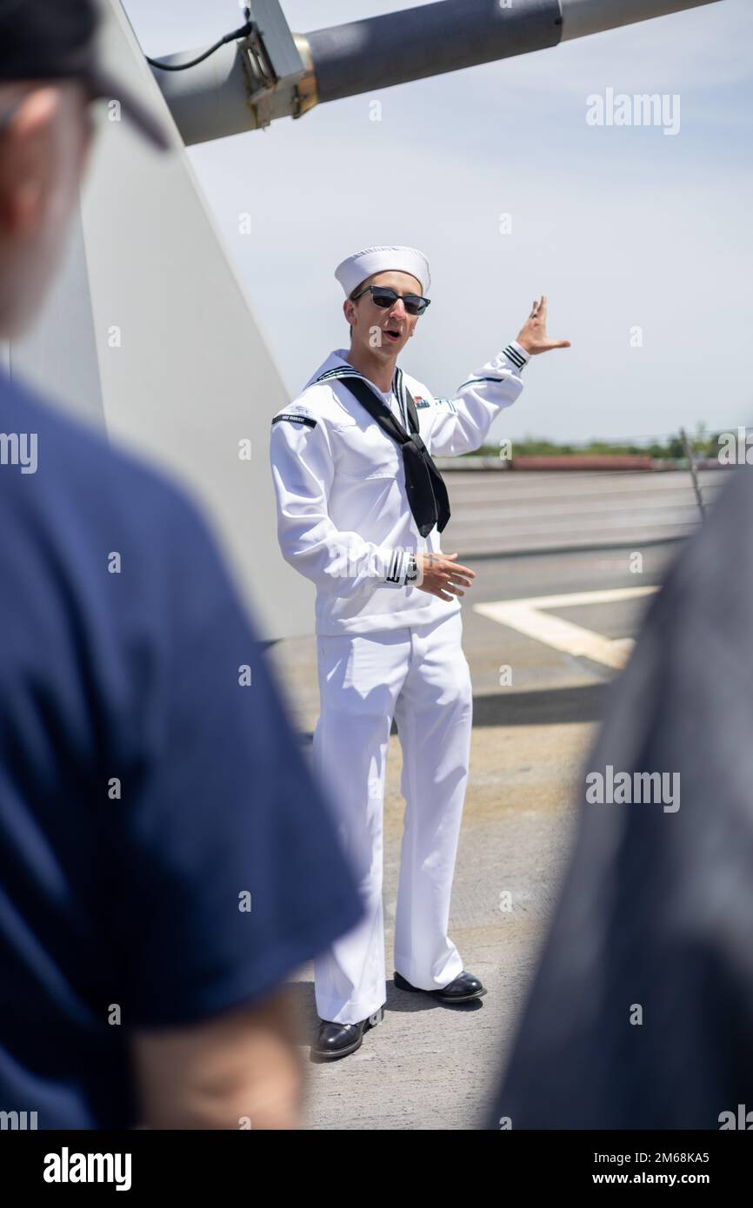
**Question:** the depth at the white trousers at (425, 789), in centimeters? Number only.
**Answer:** 431.8

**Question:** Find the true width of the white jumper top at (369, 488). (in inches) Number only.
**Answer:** 19.4

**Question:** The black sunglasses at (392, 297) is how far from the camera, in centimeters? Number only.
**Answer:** 422.4

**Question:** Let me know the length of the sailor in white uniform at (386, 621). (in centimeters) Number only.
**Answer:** 173.4

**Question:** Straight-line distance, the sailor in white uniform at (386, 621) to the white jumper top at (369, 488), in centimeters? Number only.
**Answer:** 29.9

